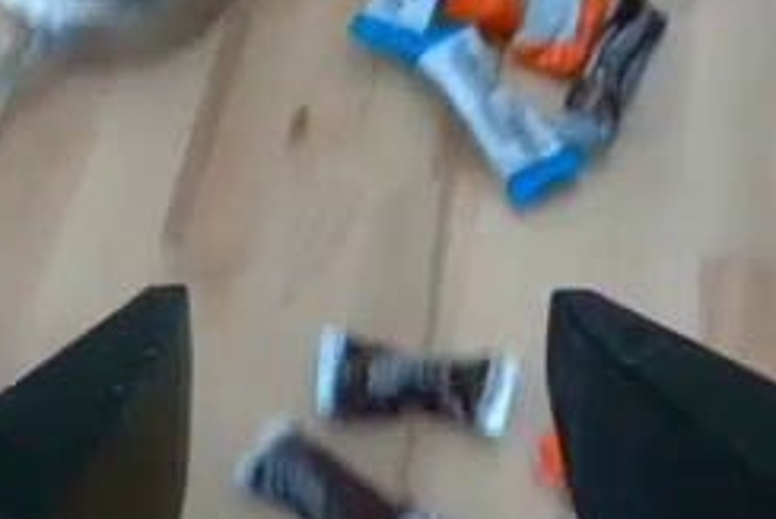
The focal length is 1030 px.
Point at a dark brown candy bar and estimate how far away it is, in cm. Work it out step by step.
Pixel: (373, 380)
Edge pixels: (315, 370), (511, 395)
Span in pixels = √((511 − 315)² + (395 − 370)²) = 198 px
Actual span ≈ 7.4 cm
Distance from the camera = focal length × actual span ÷ span in pixels = 1030 × 7.4 ÷ 198 = 38.5 cm
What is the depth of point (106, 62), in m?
0.49
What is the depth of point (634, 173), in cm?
42.5
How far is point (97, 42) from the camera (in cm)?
48.1
